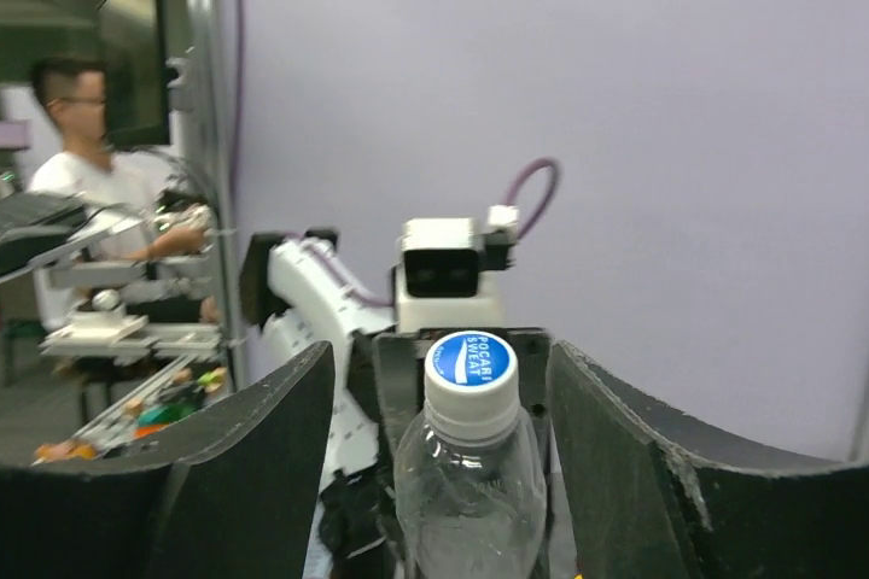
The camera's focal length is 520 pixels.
What's the spacing between the jaw tips and the bottle at column 468, row 477, in inches?
Answer: 1.7
What's the depth to the white cap at column 472, row 382, in inches?
Answer: 6.0
